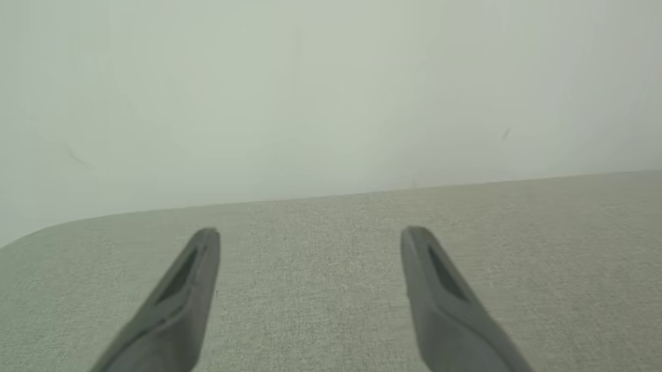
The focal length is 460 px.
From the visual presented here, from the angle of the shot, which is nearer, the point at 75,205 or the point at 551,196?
the point at 551,196

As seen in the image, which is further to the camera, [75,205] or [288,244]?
[75,205]

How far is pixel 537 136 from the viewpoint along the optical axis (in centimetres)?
64.0

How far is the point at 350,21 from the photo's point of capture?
57.1 centimetres

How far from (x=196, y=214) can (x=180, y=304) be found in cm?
39.9

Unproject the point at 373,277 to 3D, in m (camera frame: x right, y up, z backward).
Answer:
(0.031, -0.068, -0.328)

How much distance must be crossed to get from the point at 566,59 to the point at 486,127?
124 mm

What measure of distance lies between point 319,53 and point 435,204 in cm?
26.2

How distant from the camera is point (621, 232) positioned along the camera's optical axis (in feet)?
1.203

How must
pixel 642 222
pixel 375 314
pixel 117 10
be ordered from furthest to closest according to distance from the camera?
pixel 117 10 > pixel 642 222 > pixel 375 314

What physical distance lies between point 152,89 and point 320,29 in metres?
0.229

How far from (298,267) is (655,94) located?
564mm

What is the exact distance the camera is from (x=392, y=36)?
58.1 cm

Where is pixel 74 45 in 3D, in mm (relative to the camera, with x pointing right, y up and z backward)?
(-323, 177, -567)

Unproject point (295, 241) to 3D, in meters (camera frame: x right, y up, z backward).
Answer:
(-0.030, -0.048, -0.386)

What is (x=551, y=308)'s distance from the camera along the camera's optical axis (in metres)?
0.287

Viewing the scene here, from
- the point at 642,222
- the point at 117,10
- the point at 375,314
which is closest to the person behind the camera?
the point at 375,314

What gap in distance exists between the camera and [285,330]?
0.934ft

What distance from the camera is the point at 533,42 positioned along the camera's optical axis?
0.592 meters

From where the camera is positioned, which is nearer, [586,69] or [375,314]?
[375,314]

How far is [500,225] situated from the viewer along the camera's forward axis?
387 mm

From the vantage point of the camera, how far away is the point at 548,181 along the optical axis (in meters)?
0.473
